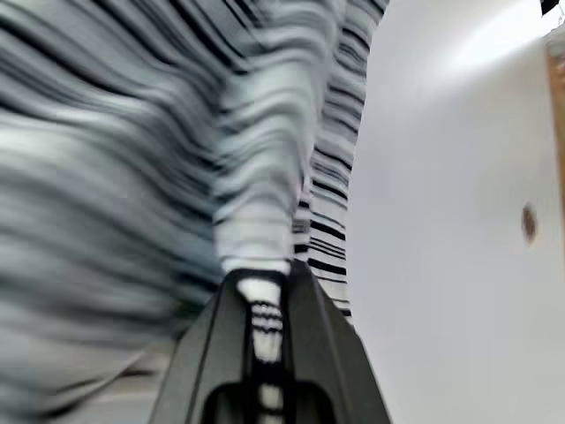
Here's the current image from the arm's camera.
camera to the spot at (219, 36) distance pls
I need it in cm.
11.1cm
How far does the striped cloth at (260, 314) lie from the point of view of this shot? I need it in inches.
2.7in
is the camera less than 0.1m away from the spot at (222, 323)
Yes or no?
Yes
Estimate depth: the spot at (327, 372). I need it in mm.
56mm
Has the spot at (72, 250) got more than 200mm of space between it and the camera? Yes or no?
No
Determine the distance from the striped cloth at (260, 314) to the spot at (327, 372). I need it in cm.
2.1cm
